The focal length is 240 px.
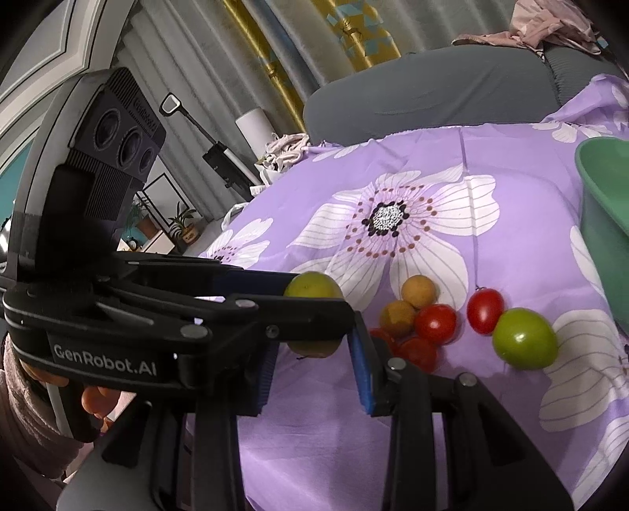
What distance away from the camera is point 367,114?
57.7cm

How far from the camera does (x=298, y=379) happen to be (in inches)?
6.38

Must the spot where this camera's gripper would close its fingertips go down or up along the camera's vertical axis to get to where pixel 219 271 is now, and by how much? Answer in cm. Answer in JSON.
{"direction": "up", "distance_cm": 2.8}

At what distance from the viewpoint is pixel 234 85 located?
1121 millimetres

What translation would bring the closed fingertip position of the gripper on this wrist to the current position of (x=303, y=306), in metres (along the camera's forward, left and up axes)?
(-0.039, 0.006, 0.018)

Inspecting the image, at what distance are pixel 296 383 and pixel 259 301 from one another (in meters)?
0.107

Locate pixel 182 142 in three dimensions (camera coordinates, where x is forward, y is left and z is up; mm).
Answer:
(1722, 1179, 1009)

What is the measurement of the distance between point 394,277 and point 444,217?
0.080 metres

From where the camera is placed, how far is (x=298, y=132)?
1.203 m

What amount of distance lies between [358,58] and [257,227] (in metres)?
0.919

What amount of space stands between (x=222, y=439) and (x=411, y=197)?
0.854ft

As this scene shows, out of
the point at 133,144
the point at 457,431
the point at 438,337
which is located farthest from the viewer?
the point at 438,337

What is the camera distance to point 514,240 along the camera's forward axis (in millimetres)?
145

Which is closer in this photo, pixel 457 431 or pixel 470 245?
pixel 457 431

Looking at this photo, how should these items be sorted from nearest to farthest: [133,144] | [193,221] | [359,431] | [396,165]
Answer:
[133,144], [359,431], [396,165], [193,221]

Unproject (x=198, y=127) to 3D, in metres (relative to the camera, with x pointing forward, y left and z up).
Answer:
(1.206, 0.724, 0.797)

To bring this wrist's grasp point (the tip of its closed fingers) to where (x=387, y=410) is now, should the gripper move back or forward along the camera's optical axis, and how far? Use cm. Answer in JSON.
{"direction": "back", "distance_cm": 6.5}

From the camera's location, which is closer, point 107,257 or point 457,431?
point 457,431

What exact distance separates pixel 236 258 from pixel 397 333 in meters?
0.299

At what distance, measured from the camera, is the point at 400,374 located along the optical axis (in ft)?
0.234

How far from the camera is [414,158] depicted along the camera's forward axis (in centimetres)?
36.3

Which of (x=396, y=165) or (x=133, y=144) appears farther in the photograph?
(x=396, y=165)

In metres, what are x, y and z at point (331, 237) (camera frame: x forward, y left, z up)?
(0.277, -0.018, 0.023)

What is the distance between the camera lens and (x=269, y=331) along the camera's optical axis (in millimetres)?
79

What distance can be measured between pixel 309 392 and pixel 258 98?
142.1 cm

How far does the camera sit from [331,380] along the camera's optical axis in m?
0.153

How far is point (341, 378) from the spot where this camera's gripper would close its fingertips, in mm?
54
